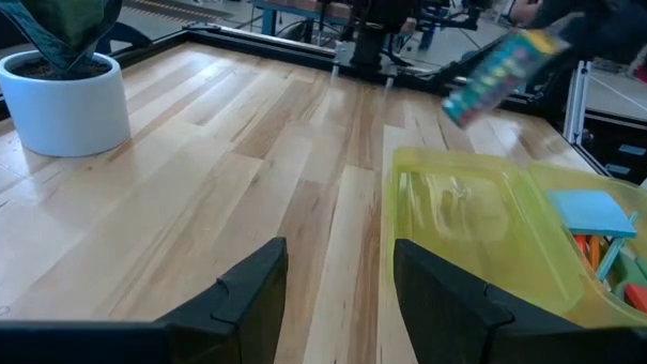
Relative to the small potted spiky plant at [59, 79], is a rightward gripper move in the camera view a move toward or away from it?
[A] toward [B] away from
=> B
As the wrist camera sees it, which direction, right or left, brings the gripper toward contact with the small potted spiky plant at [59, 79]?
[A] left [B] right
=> A
